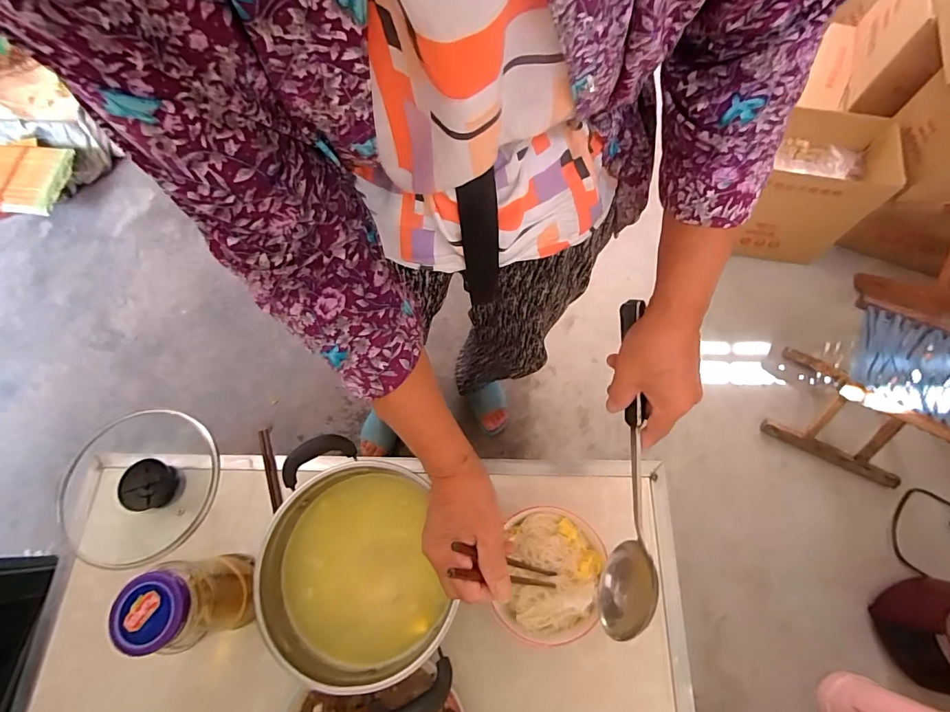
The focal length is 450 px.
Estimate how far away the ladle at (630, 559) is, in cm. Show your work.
Edge pixels: (628, 300), (628, 641)
True size ≈ 34.0 cm
Apparent size = 641 − 300 = 341 px
Depth = focal length × true size ÷ apparent size = 450 × 34.0 ÷ 341 = 44.9 cm
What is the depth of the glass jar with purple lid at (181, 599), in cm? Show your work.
Edge pixels: (107, 621), (253, 601)
True size ≈ 17.1 cm
Apparent size = √((253 − 107)² + (621 − 601)²) = 147 px
Depth = focal length × true size ÷ apparent size = 450 × 17.1 ÷ 147 = 52.3 cm
